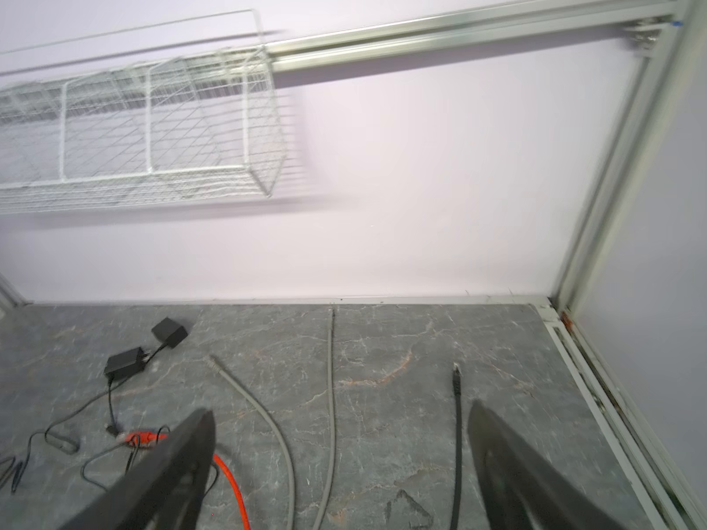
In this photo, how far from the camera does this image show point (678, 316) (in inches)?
14.13

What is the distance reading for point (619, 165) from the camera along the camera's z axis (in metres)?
0.41

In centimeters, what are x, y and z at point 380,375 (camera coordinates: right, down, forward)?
(3.8, 15.2, 44.9)

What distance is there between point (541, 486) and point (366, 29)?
0.39 metres

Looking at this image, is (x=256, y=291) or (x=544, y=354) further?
(x=256, y=291)

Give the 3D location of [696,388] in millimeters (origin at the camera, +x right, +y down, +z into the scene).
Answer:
(367, 124, 338)

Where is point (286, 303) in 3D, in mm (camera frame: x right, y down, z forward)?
(-132, 69, 581)

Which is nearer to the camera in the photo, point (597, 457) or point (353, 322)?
point (597, 457)

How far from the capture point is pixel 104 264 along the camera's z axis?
1.990ft

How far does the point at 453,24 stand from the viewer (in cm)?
32.1

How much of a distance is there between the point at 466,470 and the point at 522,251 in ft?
1.07

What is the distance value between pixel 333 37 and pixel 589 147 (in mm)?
364

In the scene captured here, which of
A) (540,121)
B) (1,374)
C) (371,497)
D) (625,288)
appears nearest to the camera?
(371,497)

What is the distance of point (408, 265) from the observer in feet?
1.77

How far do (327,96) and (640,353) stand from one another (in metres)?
0.52

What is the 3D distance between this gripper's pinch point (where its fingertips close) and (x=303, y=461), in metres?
0.33

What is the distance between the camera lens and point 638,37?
33.9cm

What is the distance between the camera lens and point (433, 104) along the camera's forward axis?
0.39 metres

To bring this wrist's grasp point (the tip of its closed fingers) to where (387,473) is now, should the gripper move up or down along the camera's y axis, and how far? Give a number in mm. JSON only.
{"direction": "down", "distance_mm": 177}

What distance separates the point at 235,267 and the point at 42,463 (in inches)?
13.97

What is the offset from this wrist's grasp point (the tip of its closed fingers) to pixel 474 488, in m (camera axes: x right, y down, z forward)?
(0.136, 0.181, 0.242)

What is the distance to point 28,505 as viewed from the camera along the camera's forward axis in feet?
1.14

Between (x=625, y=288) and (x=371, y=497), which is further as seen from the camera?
(x=625, y=288)

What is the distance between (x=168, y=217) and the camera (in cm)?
53.6

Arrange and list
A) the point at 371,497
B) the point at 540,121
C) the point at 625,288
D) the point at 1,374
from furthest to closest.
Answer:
1. the point at 1,374
2. the point at 625,288
3. the point at 540,121
4. the point at 371,497

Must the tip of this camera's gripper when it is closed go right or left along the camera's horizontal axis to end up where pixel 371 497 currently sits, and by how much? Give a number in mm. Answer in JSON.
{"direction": "right", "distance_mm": 23}

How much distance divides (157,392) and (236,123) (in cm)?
39.6
